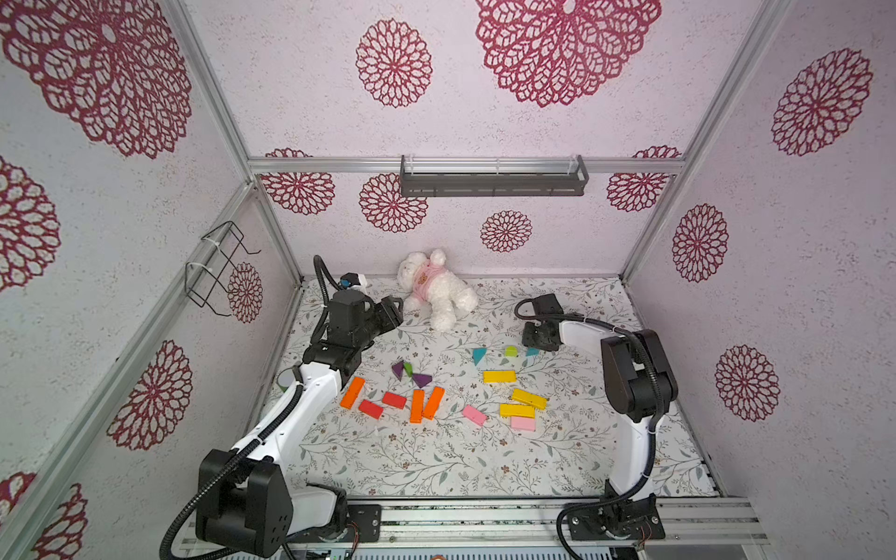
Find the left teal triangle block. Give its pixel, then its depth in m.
(479, 353), 1.034 m
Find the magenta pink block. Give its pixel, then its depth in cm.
(471, 413), 91.3 cm
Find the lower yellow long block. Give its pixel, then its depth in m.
(505, 409), 0.921 m
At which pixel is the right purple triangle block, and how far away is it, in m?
(421, 380), 0.968 m
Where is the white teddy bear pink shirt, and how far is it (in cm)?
(427, 280), 111.2 cm
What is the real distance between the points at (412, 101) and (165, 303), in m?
0.69
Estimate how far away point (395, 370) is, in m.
0.98
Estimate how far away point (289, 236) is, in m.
1.14
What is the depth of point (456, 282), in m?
1.09
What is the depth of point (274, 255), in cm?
115.4
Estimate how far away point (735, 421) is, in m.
0.82
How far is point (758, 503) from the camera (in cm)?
76.6
